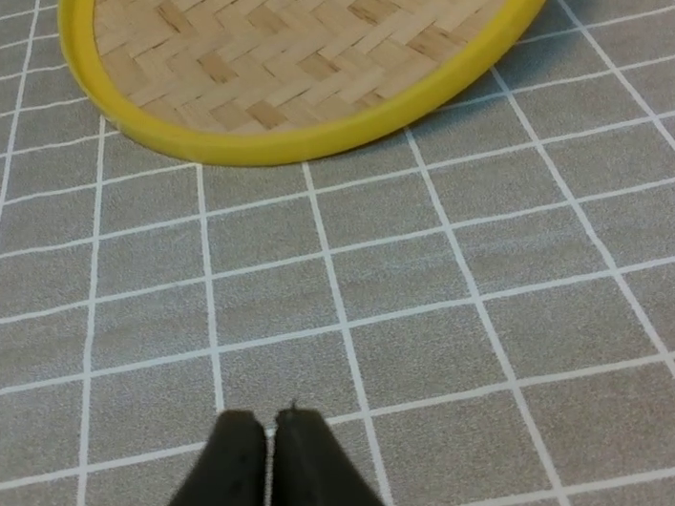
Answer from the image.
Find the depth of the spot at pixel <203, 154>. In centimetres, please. 38.8 centimetres
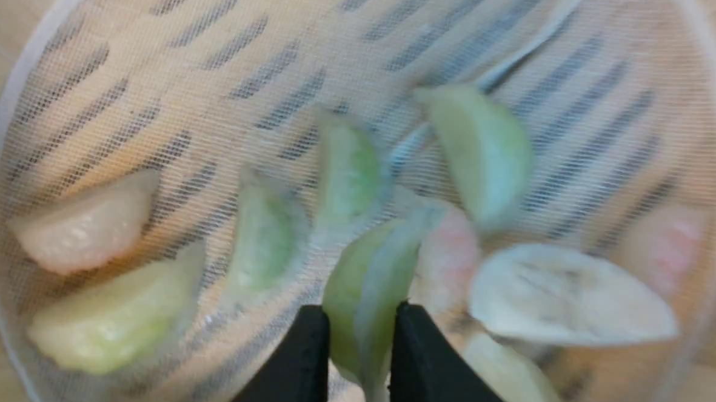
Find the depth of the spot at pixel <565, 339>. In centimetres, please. 16.3 centimetres
